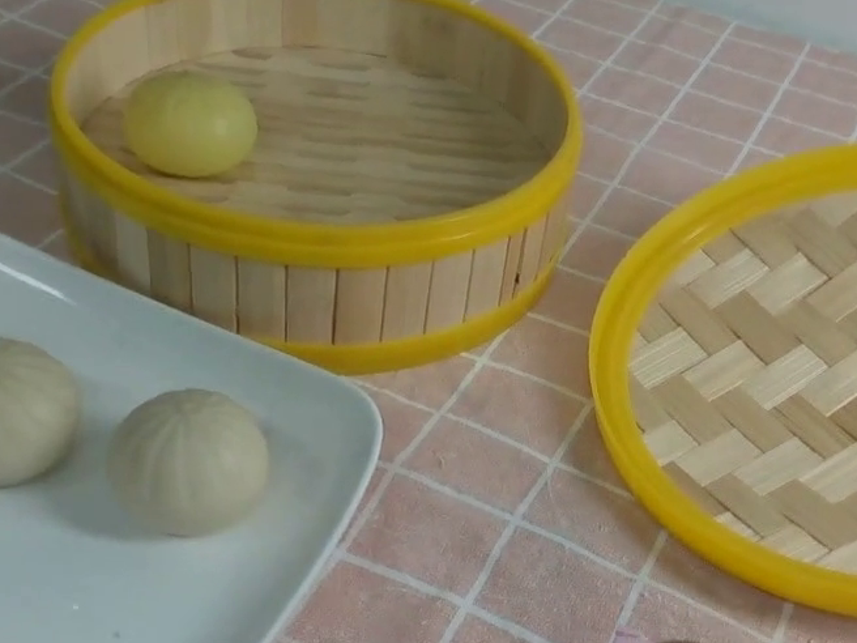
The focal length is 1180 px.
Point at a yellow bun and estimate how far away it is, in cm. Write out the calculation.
Position in the image: (194, 128)
Edge pixels: (124, 124), (256, 124)
Size in pixels = 256 − 124 = 132 px
True size ≈ 5.4 cm
Depth = focal length × true size / size in pixels = 1180 × 5.4 / 132 = 48.3 cm
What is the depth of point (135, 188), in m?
0.44
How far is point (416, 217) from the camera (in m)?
0.50
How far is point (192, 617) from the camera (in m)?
0.37
